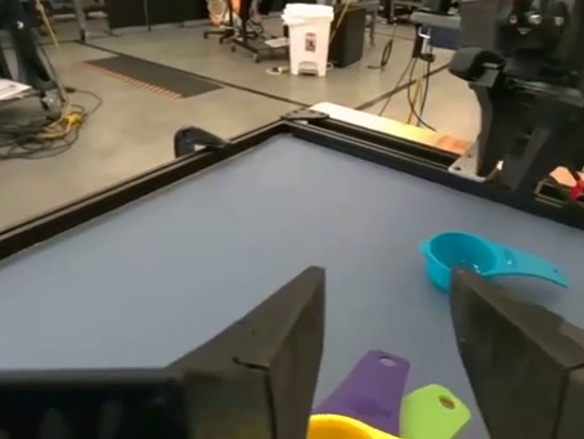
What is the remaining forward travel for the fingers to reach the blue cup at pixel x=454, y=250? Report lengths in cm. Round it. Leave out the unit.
27

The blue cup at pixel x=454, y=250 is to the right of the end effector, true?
yes

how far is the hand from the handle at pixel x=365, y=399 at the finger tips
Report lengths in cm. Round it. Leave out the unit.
14

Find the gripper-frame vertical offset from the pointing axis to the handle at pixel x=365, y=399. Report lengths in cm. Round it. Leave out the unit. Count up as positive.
-11

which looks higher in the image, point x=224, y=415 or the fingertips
the fingertips

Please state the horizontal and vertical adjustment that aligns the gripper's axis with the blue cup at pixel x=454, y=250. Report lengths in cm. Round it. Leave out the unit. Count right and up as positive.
9, -12

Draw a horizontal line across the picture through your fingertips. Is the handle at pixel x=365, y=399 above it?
no

